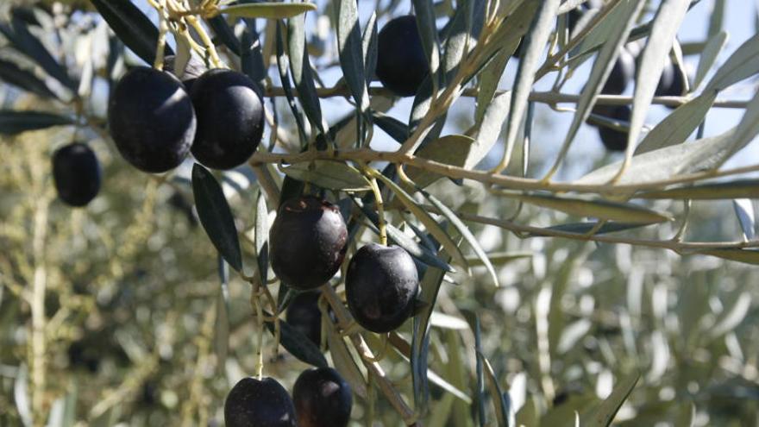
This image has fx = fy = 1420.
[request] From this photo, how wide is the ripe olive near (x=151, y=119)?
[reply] 0.7 inches
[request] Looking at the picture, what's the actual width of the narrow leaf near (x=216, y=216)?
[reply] 0.3 inches
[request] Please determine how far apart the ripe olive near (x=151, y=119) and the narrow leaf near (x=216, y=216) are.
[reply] 2.6 inches
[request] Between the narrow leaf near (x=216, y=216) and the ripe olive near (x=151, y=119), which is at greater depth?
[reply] The narrow leaf
